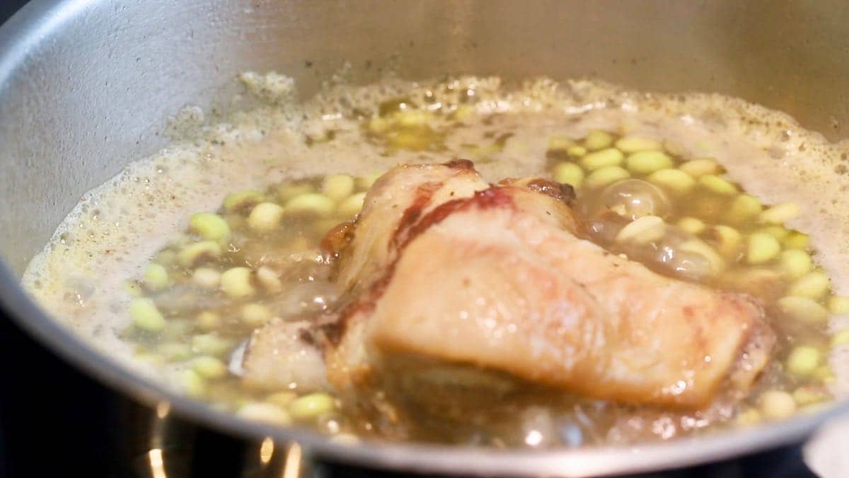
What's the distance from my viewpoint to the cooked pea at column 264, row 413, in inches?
11.9 inches
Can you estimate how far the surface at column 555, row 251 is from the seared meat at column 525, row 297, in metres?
0.025 metres
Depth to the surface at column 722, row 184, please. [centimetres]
39.8 centimetres
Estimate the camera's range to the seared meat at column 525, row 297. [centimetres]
29.5 centimetres
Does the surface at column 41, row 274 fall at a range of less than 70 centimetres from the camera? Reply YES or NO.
YES
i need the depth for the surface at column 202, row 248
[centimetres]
36.5 centimetres
